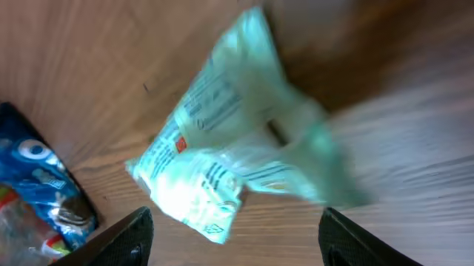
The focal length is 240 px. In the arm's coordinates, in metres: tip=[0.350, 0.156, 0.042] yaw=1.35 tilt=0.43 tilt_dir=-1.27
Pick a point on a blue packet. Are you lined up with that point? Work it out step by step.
Blue packet: pixel (35, 174)
Spot straight below the gripper: (270, 141)
Error right in the picture ≈ -0.240 m
Error up in the picture ≈ -0.101 m
Picture right, in the arm's axes = (cos(yaw), sin(yaw)) = (cos(1.35), sin(1.35)) = (0.219, 0.976)
Picture up, in the arm's axes = (-sin(yaw), cos(yaw)) = (-0.976, 0.219)
Move = error right × picture right + error up × picture up = -0.240 × (0.219, 0.976) + (-0.101) × (-0.976, 0.219) = (0.046, -0.256) m
Target = tip + move = (0.350, 0.156) + (0.046, -0.256) = (0.396, -0.100) m
Length of the move = √(0.046² + (-0.256)²) = 0.260 m
Lined up (within 0.02 m)? 0.260 ≥ 0.02, so no
